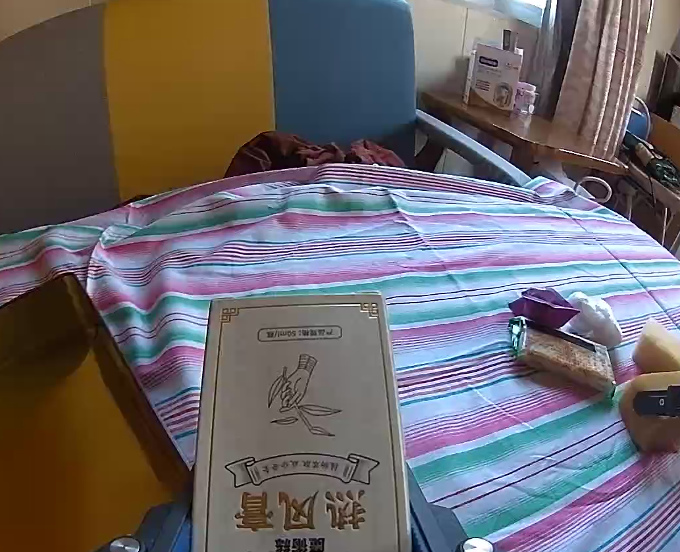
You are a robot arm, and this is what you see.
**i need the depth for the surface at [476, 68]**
43.5 inches

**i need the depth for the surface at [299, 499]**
3.1 inches

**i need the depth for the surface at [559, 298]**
12.7 inches

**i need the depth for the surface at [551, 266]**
17.7 inches

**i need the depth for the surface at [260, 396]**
3.7 inches

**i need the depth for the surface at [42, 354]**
10.1 inches

